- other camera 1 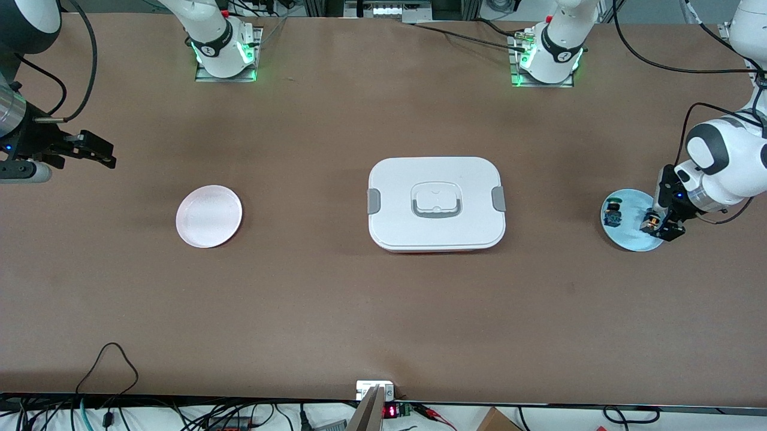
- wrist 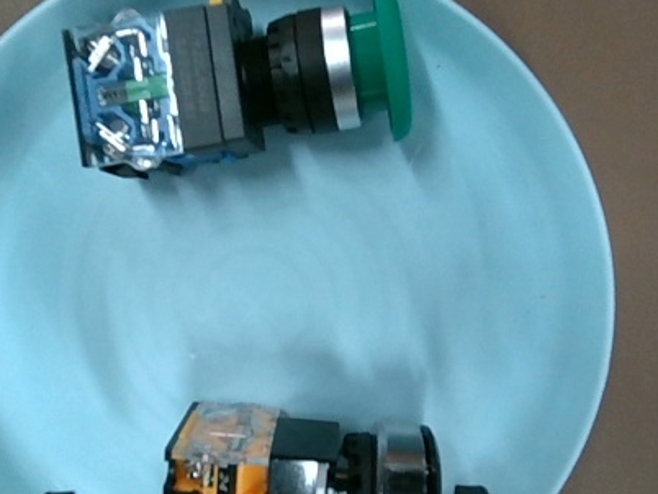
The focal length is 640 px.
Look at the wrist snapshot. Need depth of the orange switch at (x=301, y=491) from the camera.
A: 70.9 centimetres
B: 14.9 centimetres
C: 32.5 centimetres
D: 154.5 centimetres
B
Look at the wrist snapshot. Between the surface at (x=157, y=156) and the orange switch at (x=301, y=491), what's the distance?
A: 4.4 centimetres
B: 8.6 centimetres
B
